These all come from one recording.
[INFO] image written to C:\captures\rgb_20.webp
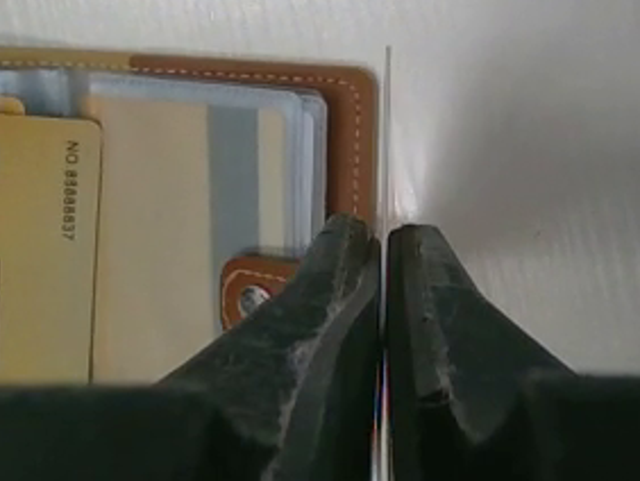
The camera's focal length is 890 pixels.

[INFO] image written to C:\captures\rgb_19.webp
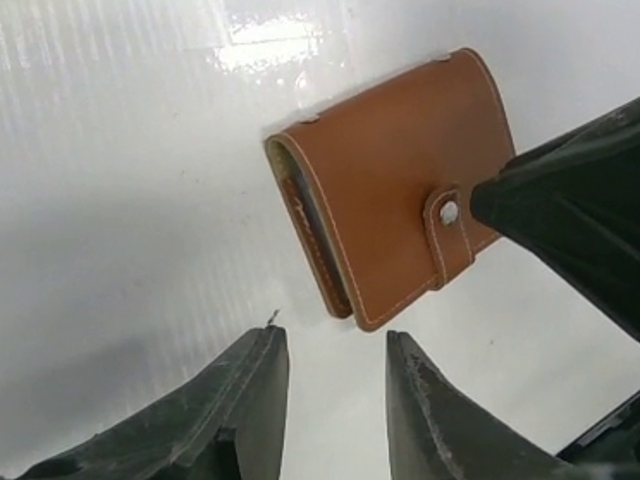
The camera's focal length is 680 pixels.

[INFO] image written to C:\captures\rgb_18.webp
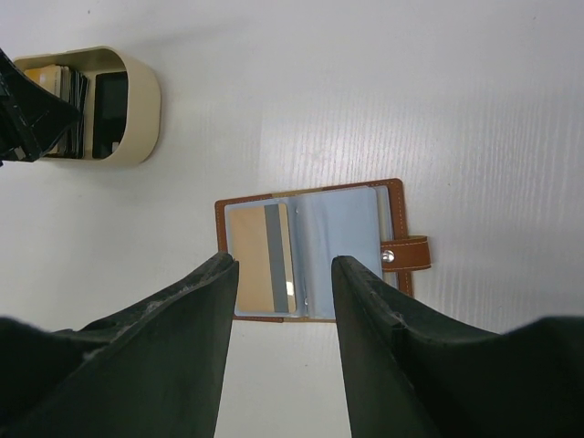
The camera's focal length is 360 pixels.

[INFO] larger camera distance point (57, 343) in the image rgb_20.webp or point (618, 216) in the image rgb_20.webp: point (57, 343) in the image rgb_20.webp
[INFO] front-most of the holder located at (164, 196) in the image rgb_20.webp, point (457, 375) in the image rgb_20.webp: point (457, 375) in the image rgb_20.webp
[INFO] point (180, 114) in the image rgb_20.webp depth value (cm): 20.7
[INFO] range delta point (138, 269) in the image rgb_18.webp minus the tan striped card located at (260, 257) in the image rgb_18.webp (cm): 5.5
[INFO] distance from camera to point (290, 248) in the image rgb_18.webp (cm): 27.6
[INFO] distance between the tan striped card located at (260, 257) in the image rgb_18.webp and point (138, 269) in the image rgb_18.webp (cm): 13.6
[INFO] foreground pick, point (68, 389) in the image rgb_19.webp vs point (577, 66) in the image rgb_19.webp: point (68, 389) in the image rgb_19.webp
